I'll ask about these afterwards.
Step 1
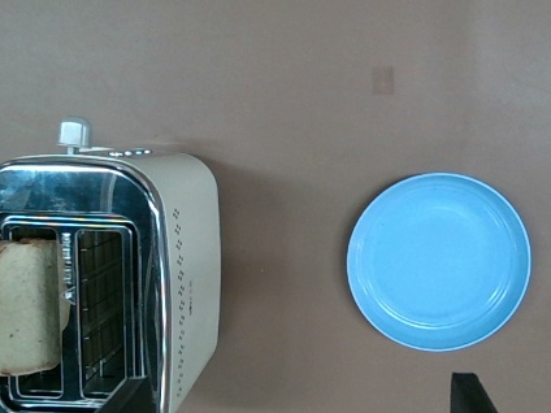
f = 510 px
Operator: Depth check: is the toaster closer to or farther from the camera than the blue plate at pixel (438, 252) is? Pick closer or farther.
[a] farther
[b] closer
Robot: b
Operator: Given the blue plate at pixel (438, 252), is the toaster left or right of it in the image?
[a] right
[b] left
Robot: b
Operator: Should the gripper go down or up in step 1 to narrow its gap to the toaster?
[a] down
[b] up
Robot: b
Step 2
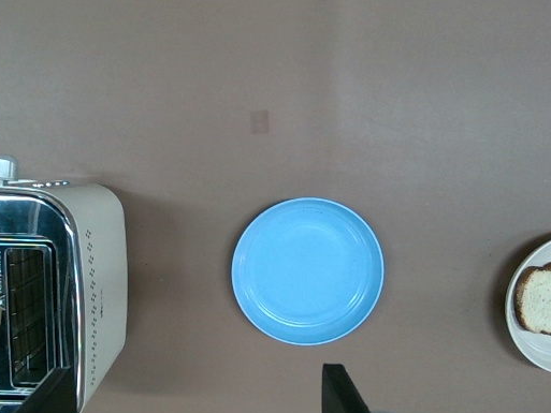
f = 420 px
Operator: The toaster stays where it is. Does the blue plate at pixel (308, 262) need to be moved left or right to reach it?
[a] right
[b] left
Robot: b
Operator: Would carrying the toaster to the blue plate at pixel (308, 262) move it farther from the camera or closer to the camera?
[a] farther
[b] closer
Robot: a
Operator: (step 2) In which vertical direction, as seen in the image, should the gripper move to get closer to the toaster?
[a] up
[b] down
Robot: a
